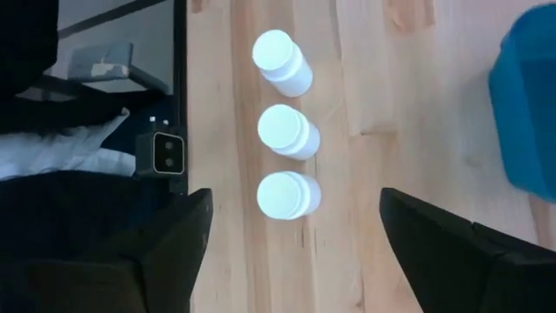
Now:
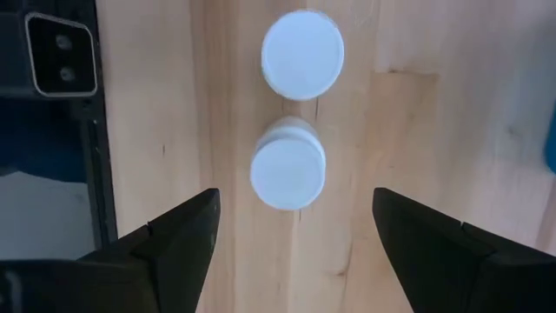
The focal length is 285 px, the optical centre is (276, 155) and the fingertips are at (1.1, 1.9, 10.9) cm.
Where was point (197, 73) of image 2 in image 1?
[239, 153]
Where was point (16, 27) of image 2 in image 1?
[149, 140]
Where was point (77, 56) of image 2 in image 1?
[175, 152]
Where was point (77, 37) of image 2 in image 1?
[176, 143]
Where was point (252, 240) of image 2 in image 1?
[282, 275]
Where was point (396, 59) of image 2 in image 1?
[363, 125]
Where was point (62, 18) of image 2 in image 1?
[170, 134]
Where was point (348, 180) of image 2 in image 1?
[348, 216]
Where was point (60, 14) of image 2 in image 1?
[169, 132]
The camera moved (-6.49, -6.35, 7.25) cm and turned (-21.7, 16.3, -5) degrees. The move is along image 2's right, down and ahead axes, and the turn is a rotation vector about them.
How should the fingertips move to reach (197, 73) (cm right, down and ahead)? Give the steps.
Match in image 1: (239, 153)
Lens distortion: small
With the camera's turn undone = (239, 153) rotated by (21.7, -16.3, 5) degrees = (148, 25)
Disparity in x = 148 - 197 = -49 px
Pixels from centre = 148 - 276 = -128 px
Depth = (focal length * move right - pixels from centre * move ahead) / disparity = (285 * (-6.49) - (-128) * 7.25) / (-49) = (-1849.65 - (-928)) / (-49) = -921.65 / (-49) = 18.8 cm
Right of the camera = (x - centre x) * depth / focal length = (197 - 276) * 18.8 / 285 = -5.2 cm
Down from the camera = (y - centre y) * depth / focal length = (73 - 155) * 18.8 / 285 = -5.4 cm
Offset = (right, down, depth) - fingertips = (-5.2, -5.4, 18.8) - (1.1, 1.9, 10.9) = (-6.3, -7.3, 7.9) cm
If I closed now, would that point be between the fingertips? no
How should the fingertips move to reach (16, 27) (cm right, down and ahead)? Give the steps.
Match in image 1: (149, 140)
Lens distortion: small
With the camera's turn undone = (149, 140) rotated by (21.7, -16.3, 5) degrees = (16, -14)
Disparity in y = -14 - 27 = -41 px
Pixels from centre = -14 - 155 = -169 px
Depth = (focal length * move down - pixels from centre * move ahead) / disparity = (285 * (-6.35) - (-169) * 7.25) / (-41) = (-1809.75 - (-1225.25)) / (-41) = -584.5 / (-41) = 14.3 cm
Right of the camera ~ -13.2 cm
Down from the camera ~ -6.5 cm
Offset = (right, down, depth) - fingertips = (-13.2, -6.5, 14.3) - (1.1, 1.9, 10.9) = (-14.3, -8.4, 3.4) cm
If I closed now, would that point be between the fingertips? no
